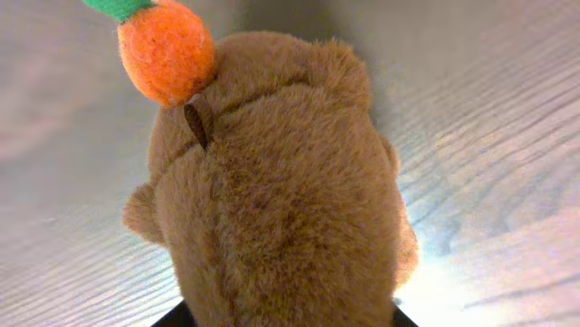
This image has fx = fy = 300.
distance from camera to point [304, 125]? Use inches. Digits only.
3
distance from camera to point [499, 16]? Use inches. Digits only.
6
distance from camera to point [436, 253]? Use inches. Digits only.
8
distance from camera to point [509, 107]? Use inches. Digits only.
7
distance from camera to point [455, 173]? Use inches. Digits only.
7
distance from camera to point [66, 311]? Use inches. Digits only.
9
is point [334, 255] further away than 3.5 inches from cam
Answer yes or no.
No.
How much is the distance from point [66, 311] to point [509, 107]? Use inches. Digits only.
13
